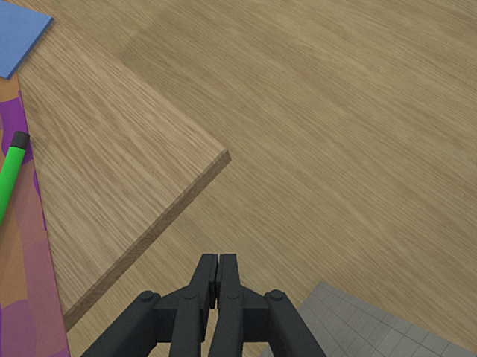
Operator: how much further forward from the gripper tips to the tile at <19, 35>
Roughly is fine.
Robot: To be level with the tile at <19, 35>, the gripper must still advance 17 cm.
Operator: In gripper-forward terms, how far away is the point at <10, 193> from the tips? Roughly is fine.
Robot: In the gripper's forward direction, the gap from the tips to the point at <10, 193> measures 9 cm.
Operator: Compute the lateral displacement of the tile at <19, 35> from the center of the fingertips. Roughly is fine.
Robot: The left/right displacement of the tile at <19, 35> relative to the tool tip is 21 cm to the left.
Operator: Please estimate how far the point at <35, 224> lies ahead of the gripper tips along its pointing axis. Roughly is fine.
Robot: Along where the gripper points, the separation between its tips and the point at <35, 224> is 8 cm.
